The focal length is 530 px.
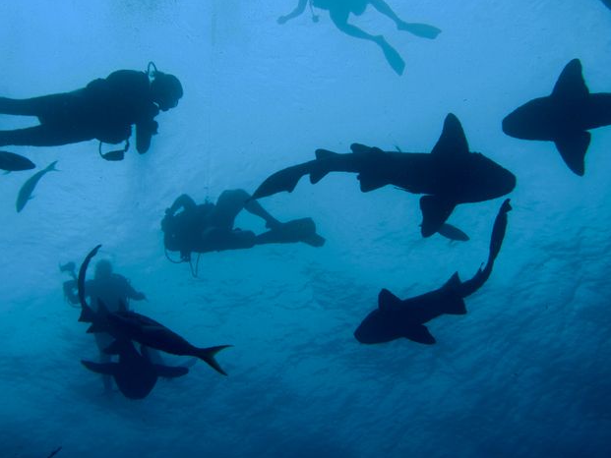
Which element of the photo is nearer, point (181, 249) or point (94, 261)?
point (181, 249)

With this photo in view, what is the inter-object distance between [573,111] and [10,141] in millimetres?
5635

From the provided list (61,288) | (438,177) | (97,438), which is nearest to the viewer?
(438,177)

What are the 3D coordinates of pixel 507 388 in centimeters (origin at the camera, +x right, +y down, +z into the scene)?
(853, 676, 2215)

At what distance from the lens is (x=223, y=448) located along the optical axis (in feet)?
77.8

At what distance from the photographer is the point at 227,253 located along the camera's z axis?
60.3ft

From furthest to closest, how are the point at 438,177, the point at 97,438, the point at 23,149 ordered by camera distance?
the point at 97,438 > the point at 23,149 > the point at 438,177

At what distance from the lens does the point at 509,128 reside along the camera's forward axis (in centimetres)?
489

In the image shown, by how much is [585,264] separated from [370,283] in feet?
26.1

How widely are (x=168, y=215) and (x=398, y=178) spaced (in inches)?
279

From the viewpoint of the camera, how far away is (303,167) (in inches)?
184

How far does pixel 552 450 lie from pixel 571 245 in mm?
10961

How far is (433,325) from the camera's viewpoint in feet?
65.3

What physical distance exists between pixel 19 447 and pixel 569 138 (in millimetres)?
26364

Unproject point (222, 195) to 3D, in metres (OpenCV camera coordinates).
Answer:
(-1.62, -0.67, 10.36)

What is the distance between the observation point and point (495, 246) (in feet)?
14.4

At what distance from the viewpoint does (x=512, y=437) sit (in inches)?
918

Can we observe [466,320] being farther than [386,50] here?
Yes

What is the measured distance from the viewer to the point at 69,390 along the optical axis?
22.0 metres

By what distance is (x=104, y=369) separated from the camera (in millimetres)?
6323

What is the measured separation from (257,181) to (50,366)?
38.6 feet

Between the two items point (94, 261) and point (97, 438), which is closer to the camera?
point (94, 261)

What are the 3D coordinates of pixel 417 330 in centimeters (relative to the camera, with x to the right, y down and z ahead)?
(111, 100, 517)
